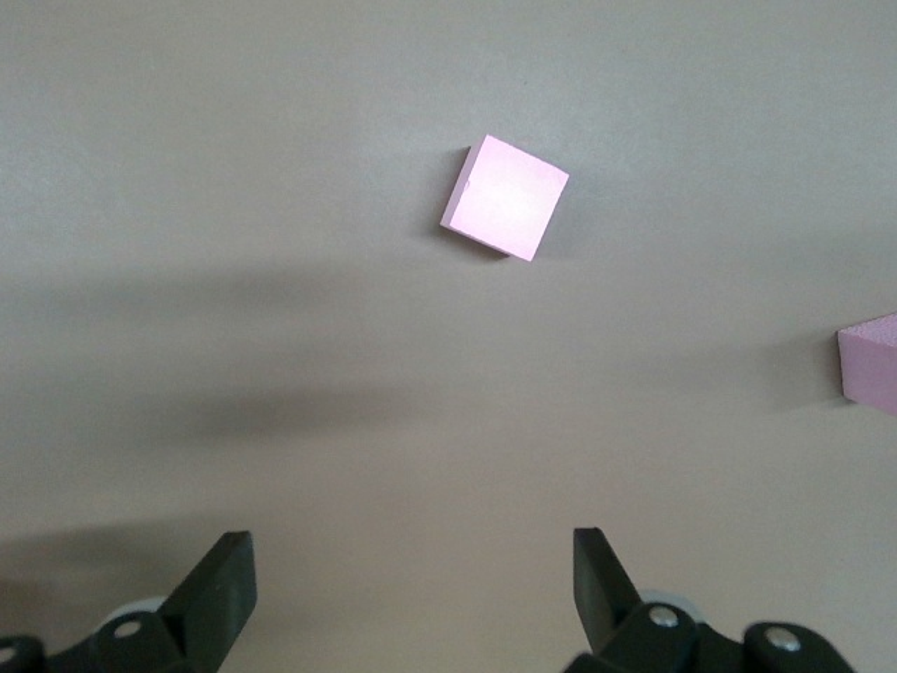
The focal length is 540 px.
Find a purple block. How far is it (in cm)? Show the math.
Location: (866, 344)
Opposite edges: (867, 323), (867, 404)
Size in the image = 404 - 323 = 81 px
Actual size: about 6.7 cm
Depth = focal length * actual size / size in the image = 540 * 6.7 / 81 = 44.7 cm
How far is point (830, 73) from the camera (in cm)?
40.4
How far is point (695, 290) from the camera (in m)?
0.431
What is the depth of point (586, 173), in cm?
40.1
